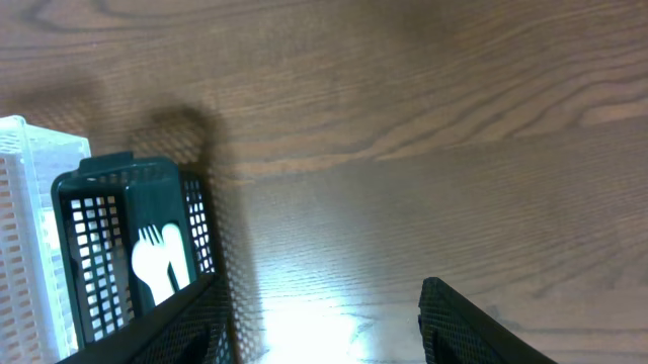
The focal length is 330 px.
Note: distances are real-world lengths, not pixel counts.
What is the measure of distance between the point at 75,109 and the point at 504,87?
1.659 ft

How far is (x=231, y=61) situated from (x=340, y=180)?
0.189 meters

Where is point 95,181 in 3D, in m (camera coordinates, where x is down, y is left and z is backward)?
(0.001, 0.233, -0.336)

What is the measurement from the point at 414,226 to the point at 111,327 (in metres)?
0.343

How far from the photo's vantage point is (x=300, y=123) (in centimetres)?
37.7

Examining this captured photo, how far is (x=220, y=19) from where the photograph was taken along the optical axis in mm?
383

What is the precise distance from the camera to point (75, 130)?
0.401 m

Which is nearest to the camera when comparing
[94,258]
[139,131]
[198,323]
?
[198,323]

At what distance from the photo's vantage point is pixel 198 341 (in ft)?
0.265

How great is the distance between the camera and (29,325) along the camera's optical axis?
38.6 centimetres

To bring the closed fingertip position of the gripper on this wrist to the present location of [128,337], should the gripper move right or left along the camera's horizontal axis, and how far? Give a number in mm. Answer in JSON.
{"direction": "left", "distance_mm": 34}

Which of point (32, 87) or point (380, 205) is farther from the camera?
point (32, 87)

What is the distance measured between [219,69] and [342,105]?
152 mm

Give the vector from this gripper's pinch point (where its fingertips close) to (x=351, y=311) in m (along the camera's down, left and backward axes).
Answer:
(0.116, -0.036, -0.281)

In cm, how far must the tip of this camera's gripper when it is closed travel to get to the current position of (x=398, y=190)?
28.9

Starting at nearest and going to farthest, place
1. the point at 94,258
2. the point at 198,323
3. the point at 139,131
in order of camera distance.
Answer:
the point at 198,323
the point at 94,258
the point at 139,131

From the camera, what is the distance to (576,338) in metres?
0.354

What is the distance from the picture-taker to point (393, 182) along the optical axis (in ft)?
1.211

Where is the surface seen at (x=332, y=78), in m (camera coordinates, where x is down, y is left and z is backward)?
(-0.116, -0.013, -0.373)

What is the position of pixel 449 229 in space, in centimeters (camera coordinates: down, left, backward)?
(5.4, -14.2, -36.5)

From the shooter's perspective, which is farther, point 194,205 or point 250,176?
point 250,176

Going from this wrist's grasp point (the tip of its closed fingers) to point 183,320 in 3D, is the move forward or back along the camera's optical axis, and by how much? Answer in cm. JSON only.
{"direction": "back", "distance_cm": 2.6}

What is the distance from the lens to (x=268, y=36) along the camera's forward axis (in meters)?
0.379

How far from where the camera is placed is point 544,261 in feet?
1.168

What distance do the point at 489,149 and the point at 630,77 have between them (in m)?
0.162

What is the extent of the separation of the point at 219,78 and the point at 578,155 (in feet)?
1.344
